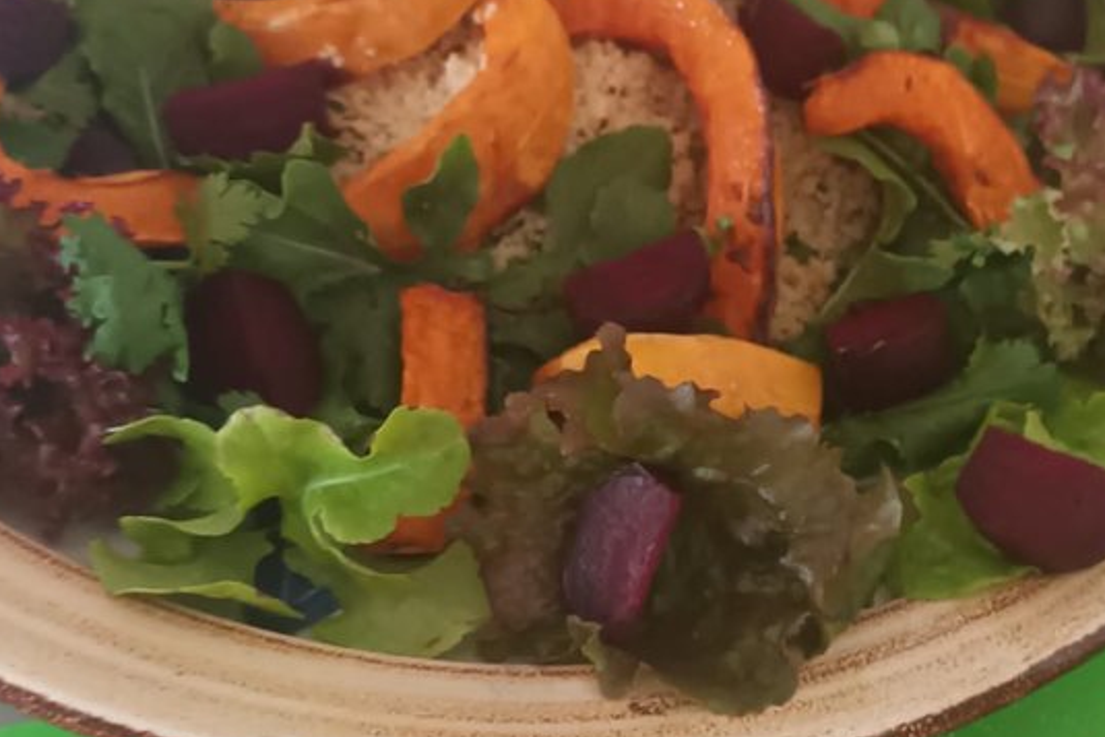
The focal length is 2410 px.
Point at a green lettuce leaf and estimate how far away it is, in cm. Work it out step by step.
Location: (723, 541)
Edge pixels: (476, 467), (868, 591)
Span in the image = √((868 - 476)² + (591 - 467)²) = 411 px
True span ≈ 8.1 cm
Distance from the camera = focal length × true span / span in the image = 2410 × 8.1 / 411 = 47.5 cm
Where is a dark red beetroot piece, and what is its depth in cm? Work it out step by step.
Location: (618, 550)
Edge pixels: (595, 622), (645, 467)
Span in the image = √((645 - 595)² + (622 - 467)²) = 163 px
True span ≈ 3.2 cm
Distance from the camera = focal length × true span / span in the image = 2410 × 3.2 / 163 = 47.3 cm
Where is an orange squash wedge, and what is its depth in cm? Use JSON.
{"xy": [719, 112], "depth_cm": 56.0}
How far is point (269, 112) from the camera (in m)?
0.54
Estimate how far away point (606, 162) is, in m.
0.55
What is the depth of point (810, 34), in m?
0.57
